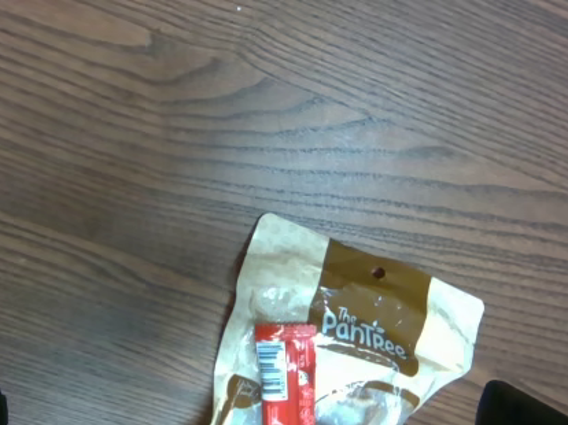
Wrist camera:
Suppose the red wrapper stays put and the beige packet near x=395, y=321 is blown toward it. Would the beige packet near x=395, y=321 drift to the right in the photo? no
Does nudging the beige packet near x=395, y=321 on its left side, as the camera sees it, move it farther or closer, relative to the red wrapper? farther
